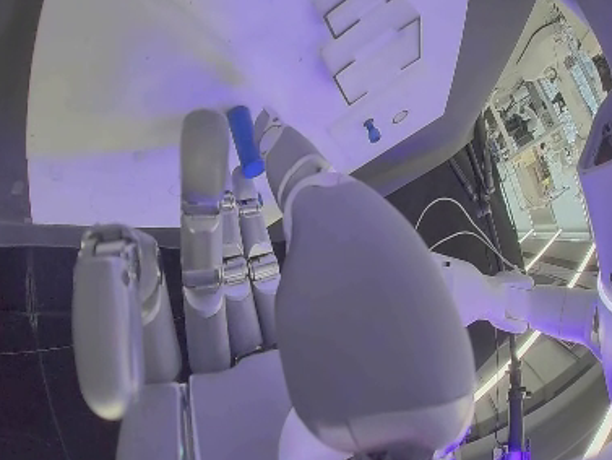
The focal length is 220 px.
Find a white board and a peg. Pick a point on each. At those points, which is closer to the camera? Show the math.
White board: at (166, 41), depth ≈ 8.6 cm
Peg: at (244, 142), depth ≈ 13.0 cm
Compare the depths: 8.6 < 13.0
Closer: white board
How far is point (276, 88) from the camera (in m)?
0.148
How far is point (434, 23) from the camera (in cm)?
13.1
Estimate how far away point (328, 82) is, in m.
0.160
